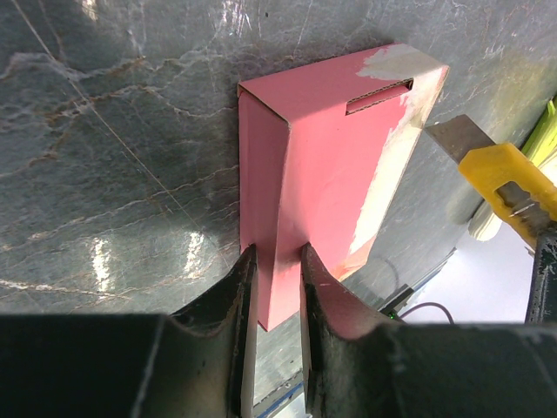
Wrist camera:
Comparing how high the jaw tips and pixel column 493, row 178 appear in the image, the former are lower.
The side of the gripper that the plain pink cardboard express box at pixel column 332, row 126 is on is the right.
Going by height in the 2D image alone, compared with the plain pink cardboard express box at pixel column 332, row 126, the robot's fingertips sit lower.
